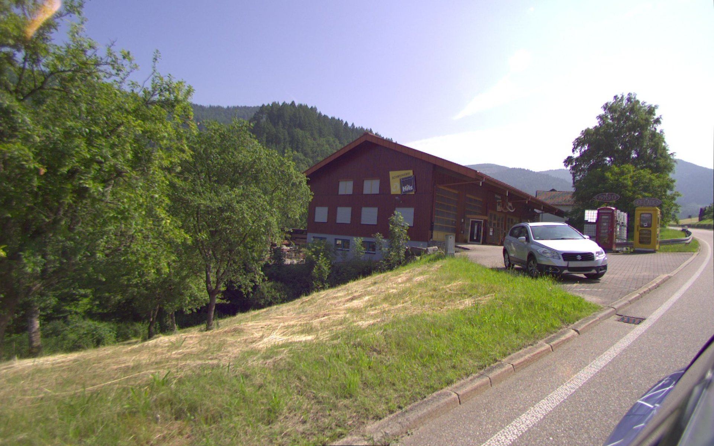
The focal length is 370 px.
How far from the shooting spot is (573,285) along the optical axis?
8.80 m

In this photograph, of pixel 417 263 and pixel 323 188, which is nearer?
pixel 417 263

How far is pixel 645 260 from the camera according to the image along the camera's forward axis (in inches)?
601

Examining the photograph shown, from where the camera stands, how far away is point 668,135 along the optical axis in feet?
155

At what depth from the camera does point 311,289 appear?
2641cm

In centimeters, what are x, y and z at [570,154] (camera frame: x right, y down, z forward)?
(3382, -961, 5712)

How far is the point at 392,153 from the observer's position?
32.2m

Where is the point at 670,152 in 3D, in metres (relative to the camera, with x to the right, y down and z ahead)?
(42.88, -8.53, 49.69)

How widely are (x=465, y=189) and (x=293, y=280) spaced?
1758cm

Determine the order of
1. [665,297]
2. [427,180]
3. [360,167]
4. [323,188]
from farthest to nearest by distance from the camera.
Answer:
[323,188] → [360,167] → [427,180] → [665,297]

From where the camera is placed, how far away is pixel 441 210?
103ft

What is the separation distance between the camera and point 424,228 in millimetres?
29687

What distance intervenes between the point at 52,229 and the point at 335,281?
2151cm

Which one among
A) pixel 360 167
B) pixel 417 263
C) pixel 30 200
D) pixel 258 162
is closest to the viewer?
pixel 30 200

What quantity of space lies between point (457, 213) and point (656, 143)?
34.3 m

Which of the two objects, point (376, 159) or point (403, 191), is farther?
point (376, 159)

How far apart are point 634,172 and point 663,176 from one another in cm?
850

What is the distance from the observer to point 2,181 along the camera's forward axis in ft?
16.0

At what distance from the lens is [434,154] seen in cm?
2869

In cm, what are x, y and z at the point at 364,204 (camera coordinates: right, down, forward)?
(113, -129, 3386)

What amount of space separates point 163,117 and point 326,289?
2125 cm

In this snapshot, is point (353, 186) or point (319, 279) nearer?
point (319, 279)

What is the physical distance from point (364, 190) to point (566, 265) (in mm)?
25293
